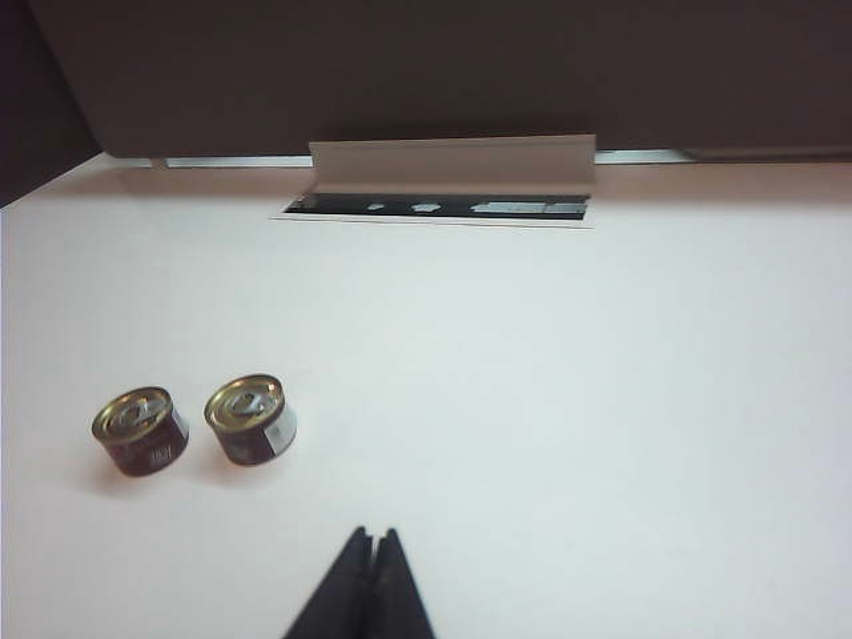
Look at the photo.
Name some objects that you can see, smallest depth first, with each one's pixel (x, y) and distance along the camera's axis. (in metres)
- small tin can: [246, 414], 0.414 m
- small tin can: [141, 430], 0.418 m

